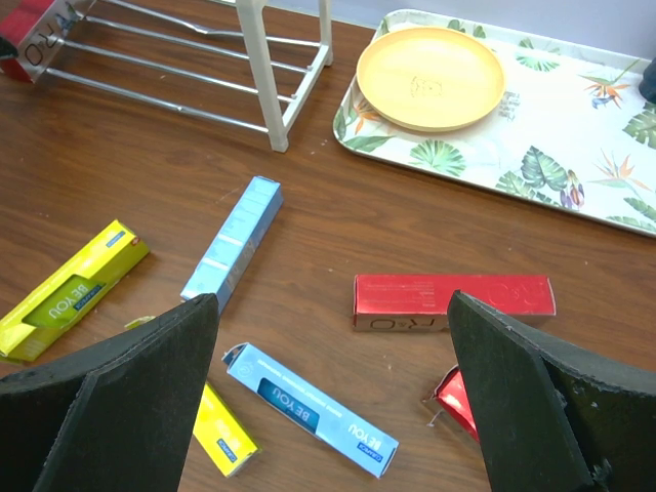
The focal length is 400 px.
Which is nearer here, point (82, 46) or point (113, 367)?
point (113, 367)

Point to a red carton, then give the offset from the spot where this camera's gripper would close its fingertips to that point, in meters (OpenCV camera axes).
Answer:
(425, 294), offset (0.086, 0.022, 0.232)

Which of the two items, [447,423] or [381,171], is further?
[381,171]

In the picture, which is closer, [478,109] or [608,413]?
[608,413]

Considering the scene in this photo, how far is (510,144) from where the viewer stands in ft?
1.698

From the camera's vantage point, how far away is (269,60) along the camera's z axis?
0.405m

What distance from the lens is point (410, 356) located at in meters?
0.403

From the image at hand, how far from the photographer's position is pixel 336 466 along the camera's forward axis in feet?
1.179

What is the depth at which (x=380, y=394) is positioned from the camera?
38.7 cm

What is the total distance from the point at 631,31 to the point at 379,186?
0.431m

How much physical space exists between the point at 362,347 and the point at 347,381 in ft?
0.119

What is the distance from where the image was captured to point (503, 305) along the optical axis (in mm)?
376

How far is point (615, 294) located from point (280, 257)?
368 mm

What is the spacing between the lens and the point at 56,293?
15.33 inches

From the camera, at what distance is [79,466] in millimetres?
71

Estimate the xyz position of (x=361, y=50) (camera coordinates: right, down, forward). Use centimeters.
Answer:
(3.8, -30.6, 60.9)

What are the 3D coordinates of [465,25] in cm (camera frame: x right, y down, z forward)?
(20.1, -35.1, 61.7)

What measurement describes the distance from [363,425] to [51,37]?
2.174 ft
